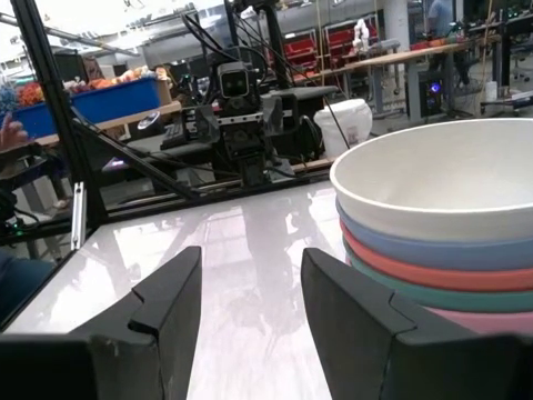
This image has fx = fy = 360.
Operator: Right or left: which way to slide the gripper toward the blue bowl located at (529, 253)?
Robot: My answer: right.
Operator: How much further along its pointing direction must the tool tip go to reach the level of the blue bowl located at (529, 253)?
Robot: 2.2 inches or so.
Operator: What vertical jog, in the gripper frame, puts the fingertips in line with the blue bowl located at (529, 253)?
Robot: It's 1.1 inches down in the gripper's frame.
